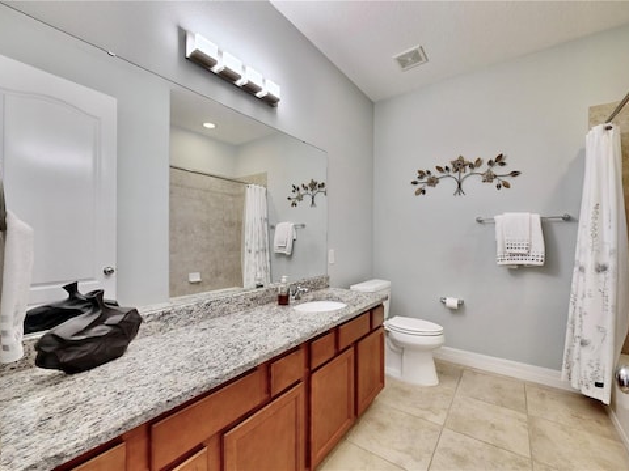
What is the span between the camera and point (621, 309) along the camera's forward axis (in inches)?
65.2

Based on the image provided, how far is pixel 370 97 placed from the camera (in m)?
2.92

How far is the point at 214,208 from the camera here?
1531 mm

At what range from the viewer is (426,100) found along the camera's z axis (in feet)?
8.79

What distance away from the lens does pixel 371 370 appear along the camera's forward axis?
1783 mm

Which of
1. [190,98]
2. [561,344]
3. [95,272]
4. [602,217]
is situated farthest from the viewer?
[561,344]

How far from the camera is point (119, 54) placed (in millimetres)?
1210

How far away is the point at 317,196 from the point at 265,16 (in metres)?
1.23

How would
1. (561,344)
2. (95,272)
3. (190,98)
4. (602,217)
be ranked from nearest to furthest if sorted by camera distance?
(95,272) < (190,98) < (602,217) < (561,344)

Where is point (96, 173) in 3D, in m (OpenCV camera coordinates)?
(-0.82, -0.24, 1.11)

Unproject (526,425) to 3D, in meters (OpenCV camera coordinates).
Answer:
(1.32, 1.18, 1.69)

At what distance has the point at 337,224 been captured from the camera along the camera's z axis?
248 cm

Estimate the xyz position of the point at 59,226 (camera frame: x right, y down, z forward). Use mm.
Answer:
(-881, -30, 1029)

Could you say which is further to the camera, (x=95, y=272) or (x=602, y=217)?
(x=602, y=217)

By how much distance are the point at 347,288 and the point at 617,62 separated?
259 centimetres

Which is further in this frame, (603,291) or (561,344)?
(561,344)

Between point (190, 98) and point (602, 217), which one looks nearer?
point (190, 98)

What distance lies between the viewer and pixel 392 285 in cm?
287

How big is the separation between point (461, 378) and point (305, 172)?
210cm

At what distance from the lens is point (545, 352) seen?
2151mm

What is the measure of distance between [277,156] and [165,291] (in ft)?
3.53

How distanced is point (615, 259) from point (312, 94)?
7.59ft

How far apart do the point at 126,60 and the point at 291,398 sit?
1573mm
